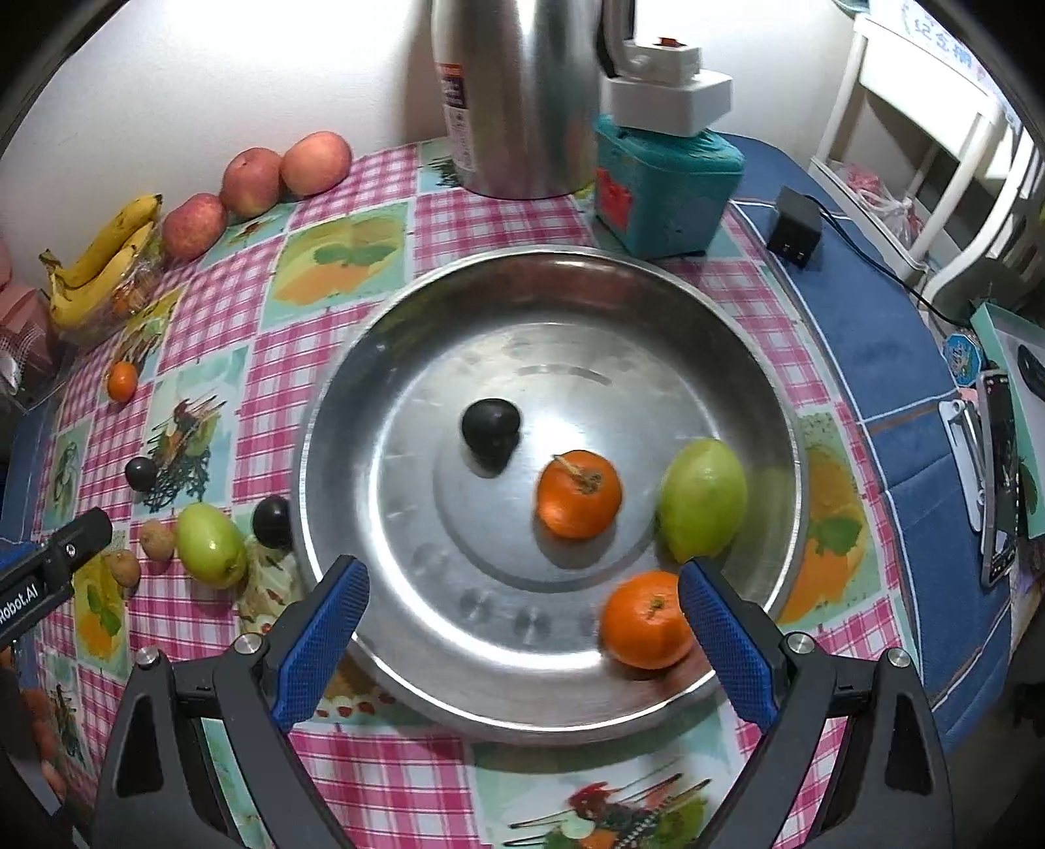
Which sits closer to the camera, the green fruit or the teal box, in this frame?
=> The green fruit, by the look of it.
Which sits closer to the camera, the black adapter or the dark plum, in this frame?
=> The dark plum, by the look of it.
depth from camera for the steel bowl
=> 208 mm from the camera.
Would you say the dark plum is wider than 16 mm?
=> yep
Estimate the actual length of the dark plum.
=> About 38 mm.
